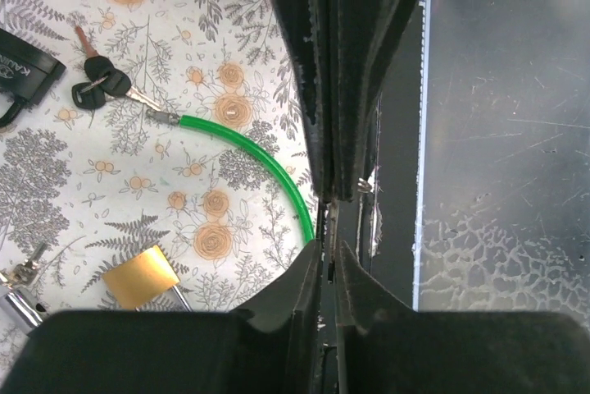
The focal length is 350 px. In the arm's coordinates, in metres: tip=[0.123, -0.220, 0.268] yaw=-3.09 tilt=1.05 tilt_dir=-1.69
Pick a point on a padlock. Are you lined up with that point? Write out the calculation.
Padlock: pixel (20, 67)
Going straight down, the gripper lands at: (263, 251)
Offset right in the image ≈ -0.229 m
Offset up in the image ≈ 0.163 m
Image right, in the arm's axes = (cos(yaw), sin(yaw)) = (cos(-3.09), sin(-3.09)) = (-0.999, -0.052)
Image up, in the arm's axes = (-sin(yaw), cos(yaw)) = (0.052, -0.999)
Move = offset right × image right + offset up × image up = -0.229 × (-0.999, -0.052) + 0.163 × (0.052, -0.999) = (0.237, -0.151) m
Target = tip + move = (0.123, -0.220) + (0.237, -0.151) = (0.360, -0.371) m
Distance to move = √(0.237² + (-0.151)²) = 0.281 m
Lined up (within 0.02 m)? 0.281 ≥ 0.02, so no
